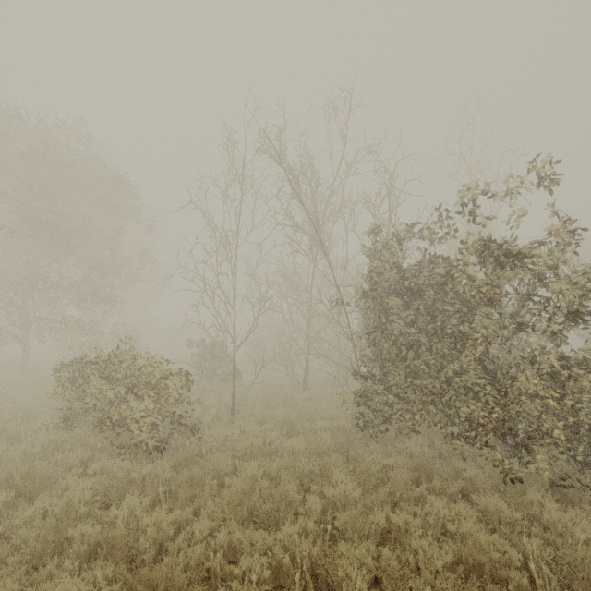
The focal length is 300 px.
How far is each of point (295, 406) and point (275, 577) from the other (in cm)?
670

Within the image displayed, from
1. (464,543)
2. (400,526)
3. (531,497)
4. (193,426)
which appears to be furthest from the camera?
(193,426)

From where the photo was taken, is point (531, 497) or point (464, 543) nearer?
point (464, 543)

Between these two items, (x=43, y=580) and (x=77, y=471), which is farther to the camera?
(x=77, y=471)

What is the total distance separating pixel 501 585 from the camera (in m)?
3.67

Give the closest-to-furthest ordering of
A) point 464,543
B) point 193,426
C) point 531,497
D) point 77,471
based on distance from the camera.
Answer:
point 464,543 → point 531,497 → point 77,471 → point 193,426

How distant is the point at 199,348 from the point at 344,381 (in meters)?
8.40

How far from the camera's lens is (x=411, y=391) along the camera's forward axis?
24.0ft

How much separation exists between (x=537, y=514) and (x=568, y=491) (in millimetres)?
1315

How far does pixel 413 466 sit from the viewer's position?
651 cm

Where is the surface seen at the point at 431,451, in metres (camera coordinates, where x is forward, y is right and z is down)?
(7.46, 3.44, 3.93)

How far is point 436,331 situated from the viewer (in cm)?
646

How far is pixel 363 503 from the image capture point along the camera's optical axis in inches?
208

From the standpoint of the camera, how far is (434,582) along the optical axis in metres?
3.80

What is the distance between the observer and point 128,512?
4.54 metres

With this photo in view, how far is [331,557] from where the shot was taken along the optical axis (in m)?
3.82

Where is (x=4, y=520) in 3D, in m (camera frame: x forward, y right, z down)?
(4.97, -4.90, 3.78)

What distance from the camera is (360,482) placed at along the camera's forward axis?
600 cm

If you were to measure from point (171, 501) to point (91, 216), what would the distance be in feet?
53.5

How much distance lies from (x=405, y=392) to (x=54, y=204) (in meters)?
16.6

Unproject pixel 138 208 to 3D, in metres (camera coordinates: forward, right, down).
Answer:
(18.89, -10.01, -5.58)

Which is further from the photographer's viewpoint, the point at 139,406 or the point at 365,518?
the point at 139,406

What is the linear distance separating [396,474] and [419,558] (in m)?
2.11
